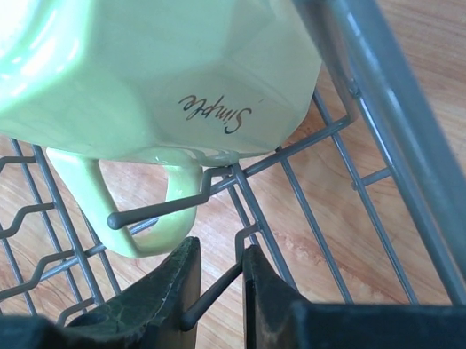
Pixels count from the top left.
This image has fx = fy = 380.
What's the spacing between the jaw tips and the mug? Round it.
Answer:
3 inches.
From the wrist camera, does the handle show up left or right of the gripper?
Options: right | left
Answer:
left
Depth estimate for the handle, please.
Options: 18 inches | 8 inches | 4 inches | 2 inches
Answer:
4 inches
